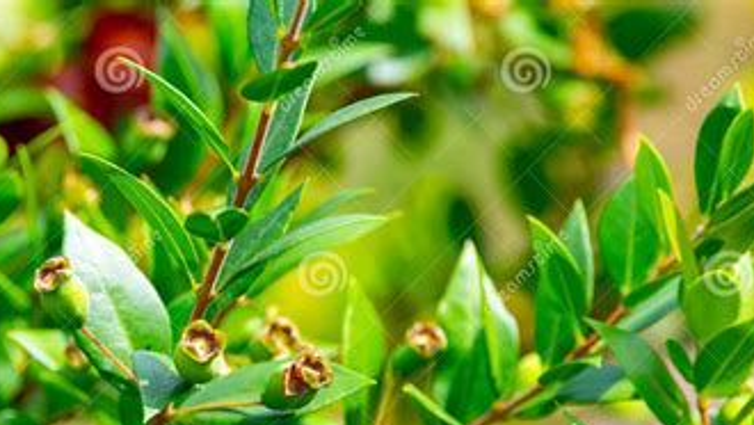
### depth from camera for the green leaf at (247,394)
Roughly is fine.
Looks like 279 millimeters.

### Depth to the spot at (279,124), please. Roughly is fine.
Somewhere near 283 millimeters.

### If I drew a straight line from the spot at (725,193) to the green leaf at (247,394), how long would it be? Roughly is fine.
About 74 millimeters, straight-line.

